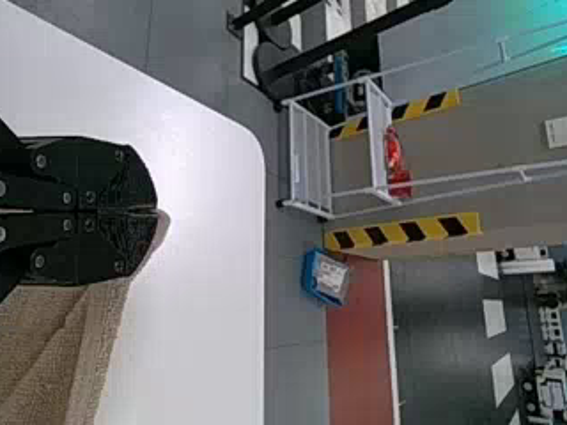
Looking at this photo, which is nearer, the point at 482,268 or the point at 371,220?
the point at 371,220

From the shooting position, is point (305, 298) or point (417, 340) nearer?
point (305, 298)

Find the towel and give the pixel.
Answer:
(43, 346)

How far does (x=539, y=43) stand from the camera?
166.4 centimetres

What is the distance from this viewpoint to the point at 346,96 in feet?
7.314

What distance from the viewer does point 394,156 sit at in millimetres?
1734

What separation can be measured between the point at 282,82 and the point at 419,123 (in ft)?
2.382

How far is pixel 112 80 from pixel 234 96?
146.7cm

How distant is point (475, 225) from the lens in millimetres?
1701

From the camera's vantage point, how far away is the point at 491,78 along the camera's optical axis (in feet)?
5.810

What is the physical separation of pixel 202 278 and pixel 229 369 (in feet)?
0.298

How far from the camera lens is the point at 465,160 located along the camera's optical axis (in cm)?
176.1

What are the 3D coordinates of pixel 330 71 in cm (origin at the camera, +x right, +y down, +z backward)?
(30.4, -91.1, -246.9)

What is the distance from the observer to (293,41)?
2228 millimetres

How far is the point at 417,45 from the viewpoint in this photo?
204.7 centimetres

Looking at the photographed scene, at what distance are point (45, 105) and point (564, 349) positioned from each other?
14.817m

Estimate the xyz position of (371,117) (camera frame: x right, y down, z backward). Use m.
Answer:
(0.396, -0.428, -1.726)

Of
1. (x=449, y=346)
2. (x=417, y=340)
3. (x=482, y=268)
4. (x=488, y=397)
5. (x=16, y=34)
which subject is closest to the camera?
(x=16, y=34)
